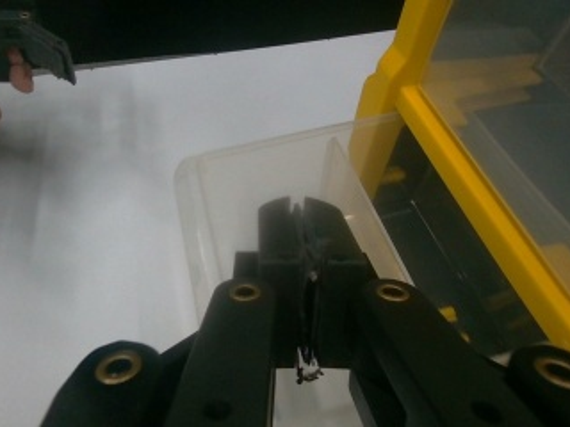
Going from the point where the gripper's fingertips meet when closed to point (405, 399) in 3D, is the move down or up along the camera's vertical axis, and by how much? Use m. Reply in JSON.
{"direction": "down", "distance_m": 0.020}

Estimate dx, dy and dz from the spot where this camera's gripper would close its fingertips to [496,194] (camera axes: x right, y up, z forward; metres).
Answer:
(0.075, 0.013, 0.032)

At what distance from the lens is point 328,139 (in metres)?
0.188

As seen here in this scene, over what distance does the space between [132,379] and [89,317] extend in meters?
0.206

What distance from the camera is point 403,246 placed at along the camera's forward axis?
0.796 feet

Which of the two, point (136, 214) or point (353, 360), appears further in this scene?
point (136, 214)

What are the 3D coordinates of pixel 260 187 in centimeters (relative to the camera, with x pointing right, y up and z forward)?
(-1.3, 1.3, 20.0)

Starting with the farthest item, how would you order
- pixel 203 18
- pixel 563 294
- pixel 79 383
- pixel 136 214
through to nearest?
pixel 203 18, pixel 136 214, pixel 563 294, pixel 79 383

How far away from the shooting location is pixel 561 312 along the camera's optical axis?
12.3cm

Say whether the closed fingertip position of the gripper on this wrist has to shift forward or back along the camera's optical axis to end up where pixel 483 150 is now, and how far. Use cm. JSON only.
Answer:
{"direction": "forward", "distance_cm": 3.8}

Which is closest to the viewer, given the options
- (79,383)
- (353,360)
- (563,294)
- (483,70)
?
(79,383)

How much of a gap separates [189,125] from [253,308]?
0.288m

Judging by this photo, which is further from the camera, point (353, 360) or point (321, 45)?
point (321, 45)

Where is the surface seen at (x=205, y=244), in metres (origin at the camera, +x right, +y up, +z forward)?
(-0.031, -0.012, 0.149)

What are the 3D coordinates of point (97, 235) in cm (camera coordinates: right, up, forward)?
(-13.3, -1.6, 26.4)

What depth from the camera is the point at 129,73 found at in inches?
14.48

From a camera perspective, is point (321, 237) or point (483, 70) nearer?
point (321, 237)

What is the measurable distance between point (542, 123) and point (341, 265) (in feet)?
0.307

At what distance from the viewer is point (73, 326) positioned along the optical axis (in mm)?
227

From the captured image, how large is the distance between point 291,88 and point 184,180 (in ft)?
0.750

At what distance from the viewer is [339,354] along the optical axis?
3.24 inches

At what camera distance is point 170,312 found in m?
0.236

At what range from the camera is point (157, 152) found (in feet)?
1.023

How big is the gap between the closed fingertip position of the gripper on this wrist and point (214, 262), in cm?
4.4

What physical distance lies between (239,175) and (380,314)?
13.2 cm

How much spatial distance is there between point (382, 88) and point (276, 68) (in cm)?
22.1

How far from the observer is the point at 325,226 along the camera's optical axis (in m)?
0.091
